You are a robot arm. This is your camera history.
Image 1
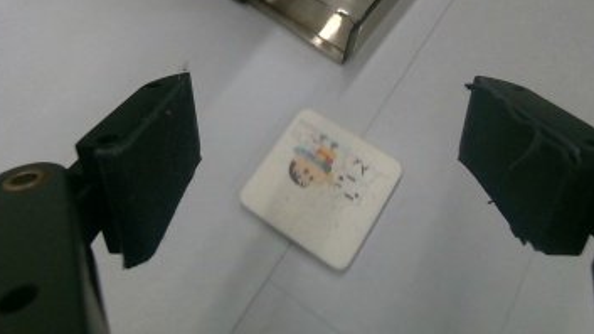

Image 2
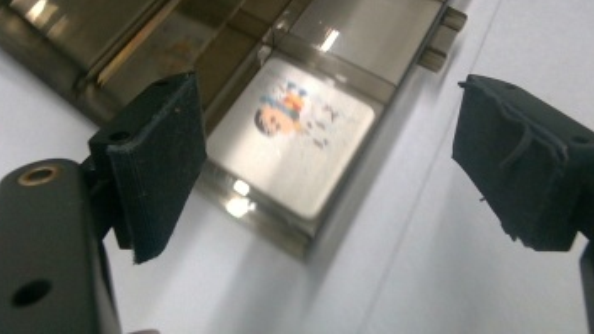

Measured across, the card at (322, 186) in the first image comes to 6 centimetres.
